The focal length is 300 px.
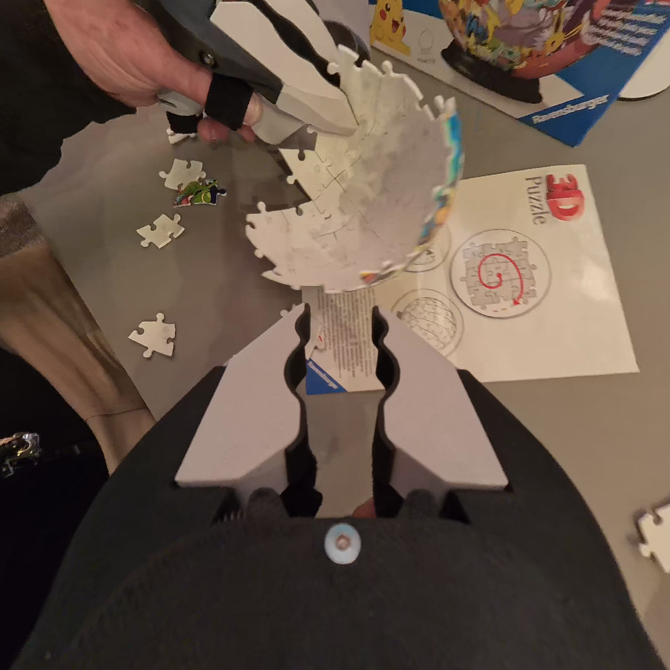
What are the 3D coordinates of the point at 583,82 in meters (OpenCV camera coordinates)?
(0.153, -0.154, 0.181)

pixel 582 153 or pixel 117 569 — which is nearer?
pixel 117 569

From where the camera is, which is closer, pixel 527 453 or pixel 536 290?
pixel 527 453

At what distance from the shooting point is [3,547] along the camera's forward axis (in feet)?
0.578

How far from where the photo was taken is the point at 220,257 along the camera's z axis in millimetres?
247

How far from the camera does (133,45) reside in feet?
0.530

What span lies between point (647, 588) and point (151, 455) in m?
0.258

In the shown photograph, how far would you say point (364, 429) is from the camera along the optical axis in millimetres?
202

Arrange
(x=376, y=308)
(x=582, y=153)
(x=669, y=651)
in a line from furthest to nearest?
(x=582, y=153)
(x=669, y=651)
(x=376, y=308)

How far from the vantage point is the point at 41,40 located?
0.551ft

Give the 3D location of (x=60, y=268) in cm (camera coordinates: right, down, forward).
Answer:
(-25.8, -6.2, 29.1)

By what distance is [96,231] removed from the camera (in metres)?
0.272

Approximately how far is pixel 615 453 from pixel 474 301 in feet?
0.400

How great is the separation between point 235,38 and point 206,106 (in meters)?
0.039

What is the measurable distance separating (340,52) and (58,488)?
0.333 metres

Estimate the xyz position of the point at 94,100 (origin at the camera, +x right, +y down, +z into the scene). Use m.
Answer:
(-0.155, -0.151, 0.201)

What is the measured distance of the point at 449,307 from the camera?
0.209 meters

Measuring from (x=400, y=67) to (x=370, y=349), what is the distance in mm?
243

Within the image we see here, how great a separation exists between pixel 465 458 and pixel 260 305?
193 millimetres

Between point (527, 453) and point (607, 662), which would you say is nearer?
point (607, 662)

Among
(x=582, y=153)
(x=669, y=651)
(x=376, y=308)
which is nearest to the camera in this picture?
(x=376, y=308)

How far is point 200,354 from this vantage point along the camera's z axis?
0.233 metres

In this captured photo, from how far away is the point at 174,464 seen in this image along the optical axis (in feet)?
0.217
